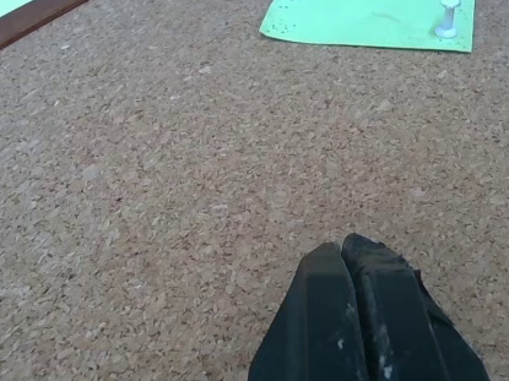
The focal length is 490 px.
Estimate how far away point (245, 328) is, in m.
0.10
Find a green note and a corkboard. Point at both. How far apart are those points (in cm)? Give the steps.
Green note: at (339, 7), depth ≈ 18.3 cm
Corkboard: at (129, 177), depth ≈ 13.1 cm
Offset across the image ≈ 9.1 cm
Depth offset = 18.3 - 13.1 = 5.2 cm
Straight-line distance = sqrt(offset across the image^2 + depth offset^2) = sqrt(9.1^2 + 5.2^2) = 10.5 cm
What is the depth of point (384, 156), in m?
0.13
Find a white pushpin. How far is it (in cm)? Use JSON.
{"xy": [445, 30], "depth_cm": 16.8}
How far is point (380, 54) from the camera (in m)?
0.16
